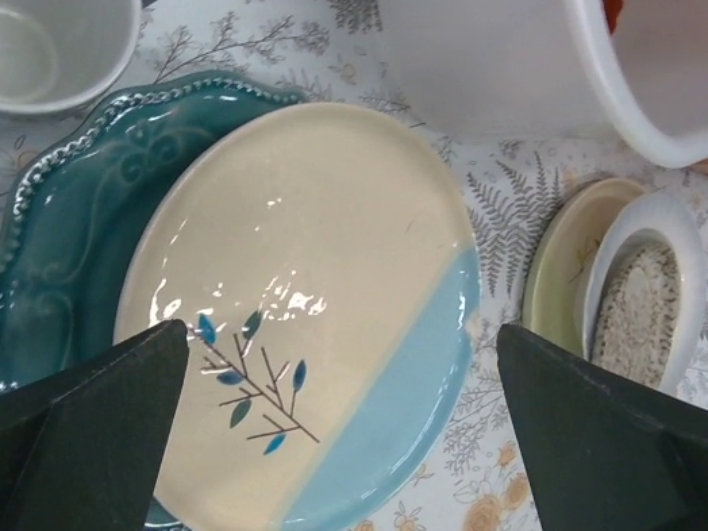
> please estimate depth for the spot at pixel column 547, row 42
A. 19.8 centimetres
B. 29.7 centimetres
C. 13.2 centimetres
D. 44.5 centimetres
A.
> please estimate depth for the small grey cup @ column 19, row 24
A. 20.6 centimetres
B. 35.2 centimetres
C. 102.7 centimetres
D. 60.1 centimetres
A.
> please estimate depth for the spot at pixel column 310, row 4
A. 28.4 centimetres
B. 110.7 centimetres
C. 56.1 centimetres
A.
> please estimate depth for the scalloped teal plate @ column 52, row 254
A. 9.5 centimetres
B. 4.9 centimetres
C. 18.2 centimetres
C.
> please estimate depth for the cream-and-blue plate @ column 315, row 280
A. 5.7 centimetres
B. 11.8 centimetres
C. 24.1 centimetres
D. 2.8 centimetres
C.
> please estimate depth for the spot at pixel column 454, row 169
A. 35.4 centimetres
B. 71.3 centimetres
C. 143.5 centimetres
A.
